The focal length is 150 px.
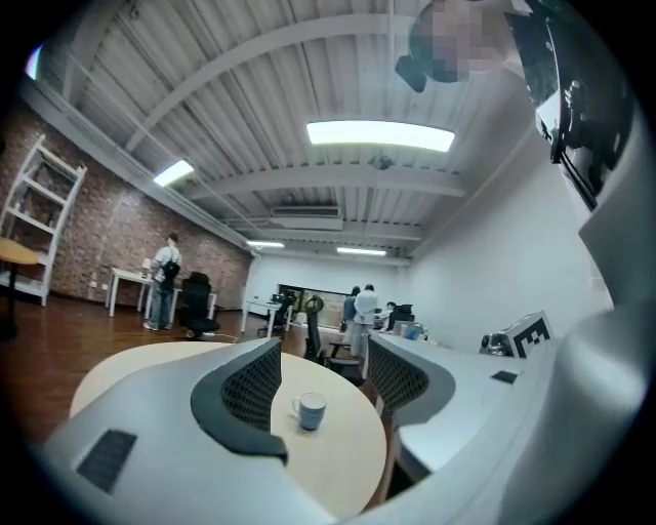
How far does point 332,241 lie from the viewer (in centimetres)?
555.4

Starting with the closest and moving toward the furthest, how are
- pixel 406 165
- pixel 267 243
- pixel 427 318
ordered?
pixel 406 165 → pixel 427 318 → pixel 267 243

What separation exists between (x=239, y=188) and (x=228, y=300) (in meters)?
4.536

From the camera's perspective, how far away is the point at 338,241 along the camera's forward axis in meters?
5.416

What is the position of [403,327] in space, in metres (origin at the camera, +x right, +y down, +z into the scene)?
(0.969, 0.848, 1.742)

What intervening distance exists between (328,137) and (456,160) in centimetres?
190.3

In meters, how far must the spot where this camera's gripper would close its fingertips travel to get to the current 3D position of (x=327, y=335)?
5.382

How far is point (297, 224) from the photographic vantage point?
366.9 centimetres

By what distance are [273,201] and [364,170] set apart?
2255 mm

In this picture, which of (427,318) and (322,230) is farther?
(322,230)

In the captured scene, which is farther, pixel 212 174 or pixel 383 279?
pixel 383 279

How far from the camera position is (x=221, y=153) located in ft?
6.574

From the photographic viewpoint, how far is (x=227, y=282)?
5175 mm

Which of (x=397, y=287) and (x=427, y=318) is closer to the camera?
(x=427, y=318)

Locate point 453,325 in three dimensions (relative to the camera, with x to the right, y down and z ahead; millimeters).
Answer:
(2170, 1115, 2091)

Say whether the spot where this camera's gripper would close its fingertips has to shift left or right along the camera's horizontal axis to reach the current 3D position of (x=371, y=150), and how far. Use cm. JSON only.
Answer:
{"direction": "right", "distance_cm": 61.2}

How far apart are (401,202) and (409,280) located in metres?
2.715

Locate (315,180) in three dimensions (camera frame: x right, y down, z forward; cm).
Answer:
(-16.4, -119.8, 218.9)

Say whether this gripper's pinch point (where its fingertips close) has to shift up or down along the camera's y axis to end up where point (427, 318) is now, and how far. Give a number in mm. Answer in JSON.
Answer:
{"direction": "down", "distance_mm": 1270}

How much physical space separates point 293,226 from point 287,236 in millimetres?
1789

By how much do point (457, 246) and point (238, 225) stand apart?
5638 mm

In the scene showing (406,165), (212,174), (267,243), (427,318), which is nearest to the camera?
(406,165)

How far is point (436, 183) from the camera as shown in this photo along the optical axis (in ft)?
6.018

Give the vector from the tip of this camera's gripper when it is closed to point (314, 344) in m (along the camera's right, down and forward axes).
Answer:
(-0.119, 0.728, 1.229)

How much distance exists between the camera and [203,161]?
84.55 inches

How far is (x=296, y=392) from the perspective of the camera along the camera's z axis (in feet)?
1.758

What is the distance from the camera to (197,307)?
205.7cm
